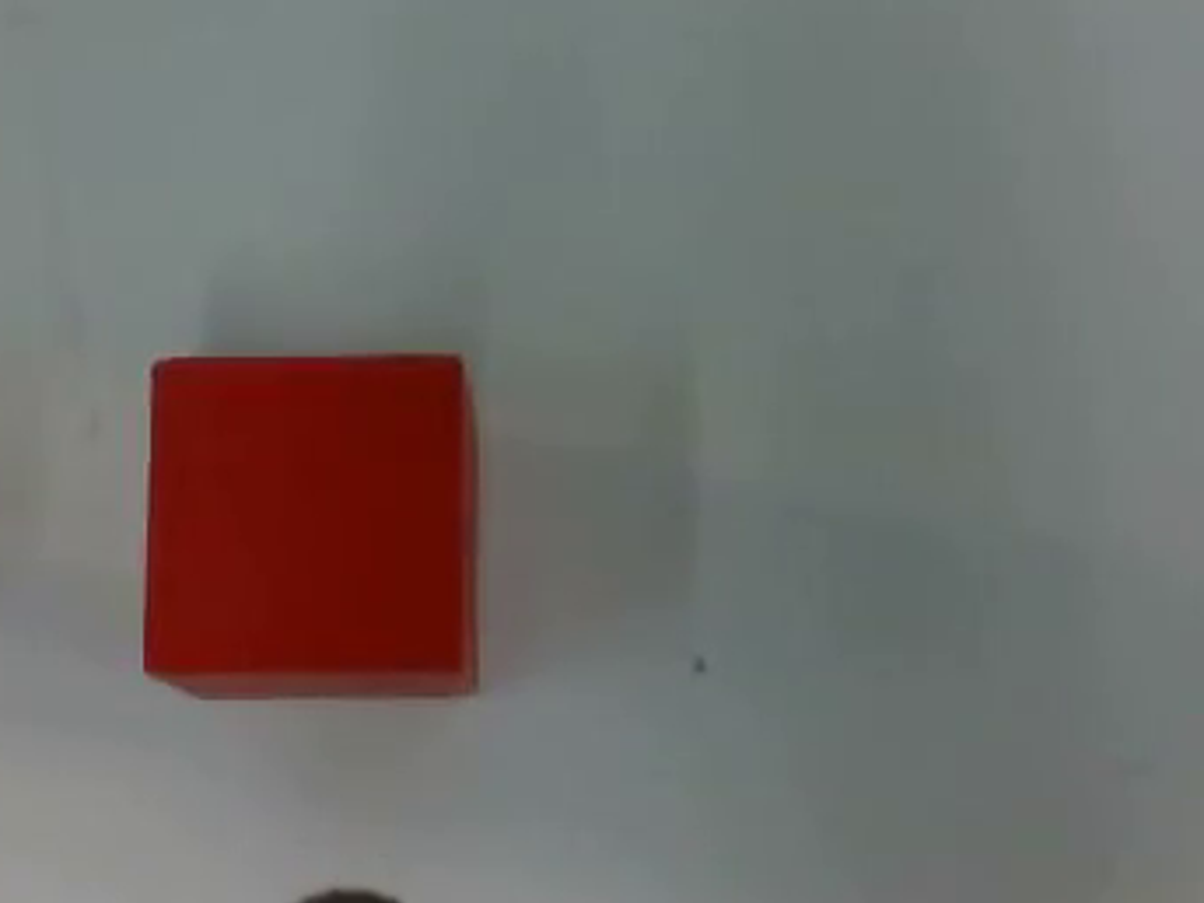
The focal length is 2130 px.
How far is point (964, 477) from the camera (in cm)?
36.0
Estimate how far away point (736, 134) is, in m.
0.374
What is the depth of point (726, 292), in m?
0.369
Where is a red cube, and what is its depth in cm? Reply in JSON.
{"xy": [309, 477], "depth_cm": 31.4}
